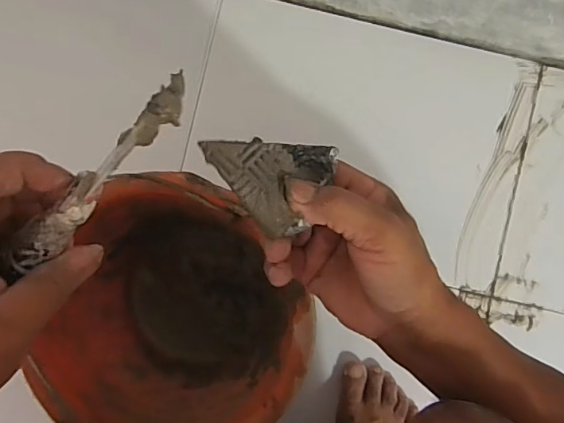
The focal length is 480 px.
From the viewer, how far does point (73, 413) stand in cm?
42.3

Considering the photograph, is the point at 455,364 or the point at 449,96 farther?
the point at 449,96

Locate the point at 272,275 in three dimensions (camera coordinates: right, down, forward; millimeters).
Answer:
(-5, 39, 292)

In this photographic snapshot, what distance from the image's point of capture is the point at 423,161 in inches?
23.21

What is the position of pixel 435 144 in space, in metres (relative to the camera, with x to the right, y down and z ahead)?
(0.193, -0.085, 0.590)

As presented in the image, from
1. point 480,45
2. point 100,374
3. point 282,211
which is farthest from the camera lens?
point 480,45

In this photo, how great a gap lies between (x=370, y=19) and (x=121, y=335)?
468 mm

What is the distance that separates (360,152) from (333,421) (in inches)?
12.84

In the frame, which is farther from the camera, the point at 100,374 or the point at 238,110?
the point at 238,110

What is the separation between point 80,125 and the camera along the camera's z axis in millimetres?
601

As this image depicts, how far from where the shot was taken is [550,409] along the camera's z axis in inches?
12.40

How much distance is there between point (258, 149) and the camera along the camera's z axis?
0.276m

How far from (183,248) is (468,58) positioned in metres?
0.421

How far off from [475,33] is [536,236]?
25.4cm

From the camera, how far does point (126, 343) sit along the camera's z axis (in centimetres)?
53.6

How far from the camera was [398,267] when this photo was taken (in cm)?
26.7

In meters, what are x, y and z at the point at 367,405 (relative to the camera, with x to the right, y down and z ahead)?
(0.100, 0.226, 0.550)

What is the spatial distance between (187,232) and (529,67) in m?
0.457

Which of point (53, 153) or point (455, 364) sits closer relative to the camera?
point (455, 364)

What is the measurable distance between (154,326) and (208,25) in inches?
14.24

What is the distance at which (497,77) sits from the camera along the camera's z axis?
57.6cm

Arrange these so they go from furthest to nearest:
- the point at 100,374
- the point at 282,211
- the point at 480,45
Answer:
the point at 480,45
the point at 100,374
the point at 282,211

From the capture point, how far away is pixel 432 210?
1.910 ft
